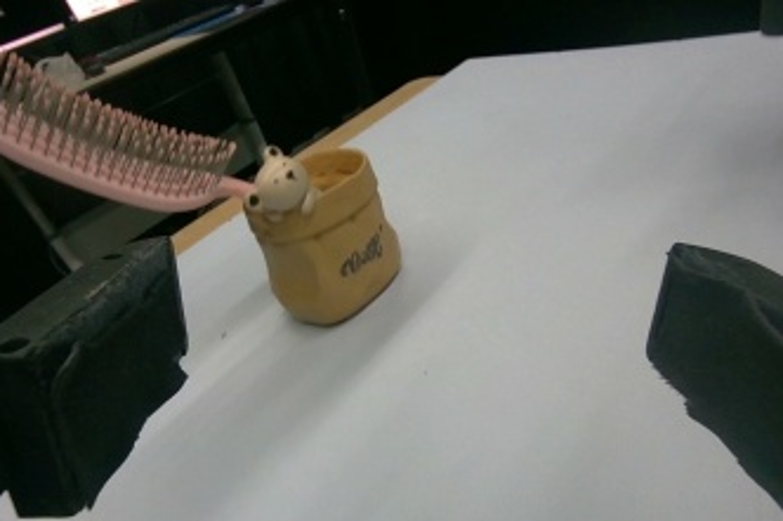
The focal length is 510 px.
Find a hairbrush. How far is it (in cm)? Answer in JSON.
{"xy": [74, 130], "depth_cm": 21.5}
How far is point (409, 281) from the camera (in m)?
0.320
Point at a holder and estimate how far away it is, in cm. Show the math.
Position in the image: (336, 241)
Edges: (262, 250), (380, 208)
Apparent size = √((380 − 262)² + (250 − 208)²) = 125 px
Real size ≈ 7.1 cm
Depth = focal length × real size ÷ apparent size = 510 × 7.1 ÷ 125 = 29.0 cm
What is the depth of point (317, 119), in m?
2.517
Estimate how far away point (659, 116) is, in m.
0.396
